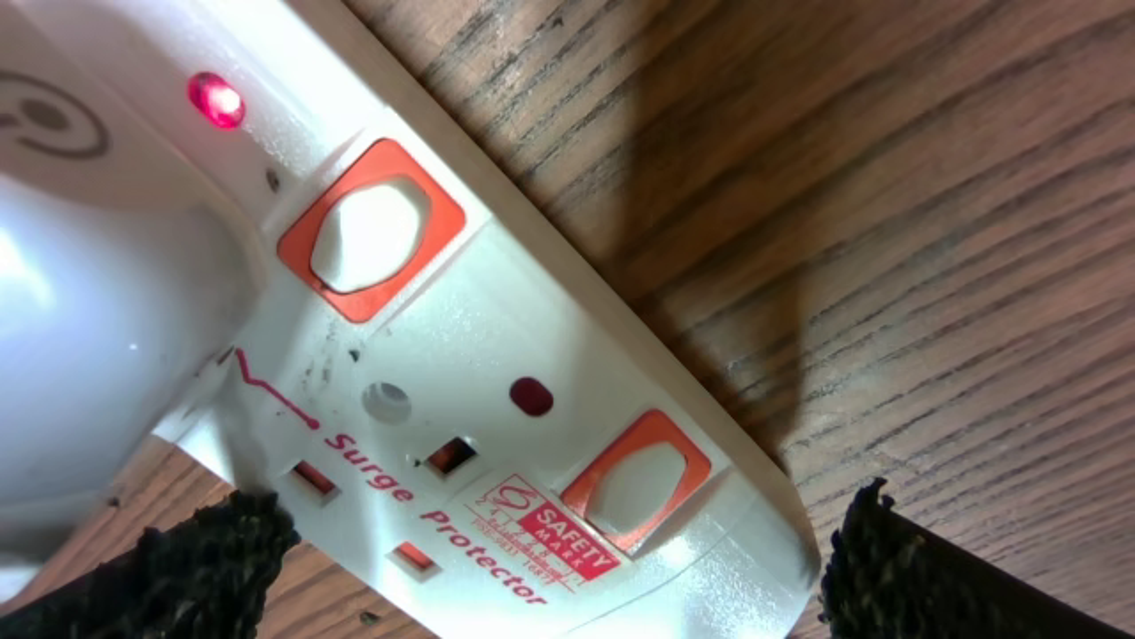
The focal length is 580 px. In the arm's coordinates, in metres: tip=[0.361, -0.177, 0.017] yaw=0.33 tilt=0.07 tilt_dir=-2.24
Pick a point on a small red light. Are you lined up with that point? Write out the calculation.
Small red light: at (215, 96)
Going straight down, the gripper lands at: (561, 529)
Error right in the image ≈ -0.042 m
Error up in the image ≈ 0.066 m
Image right, in the arm's axes = (cos(yaw), sin(yaw)) = (cos(0.33), sin(0.33)) = (0.946, 0.324)
Image up, in the arm's axes = (-sin(yaw), cos(yaw)) = (-0.324, 0.946)
Move = error right × image right + error up × image up = -0.042 × (0.946, 0.324) + 0.066 × (-0.324, 0.946) = (-0.061, 0.049) m
Goal = tip + move = (0.361, -0.177) + (-0.061, 0.049) = (0.300, -0.128) m
Distance to move = √((-0.061)² + 0.049²) = 0.078 m
Lined up (within 0.02 m)? 0.078 ≥ 0.02, so no
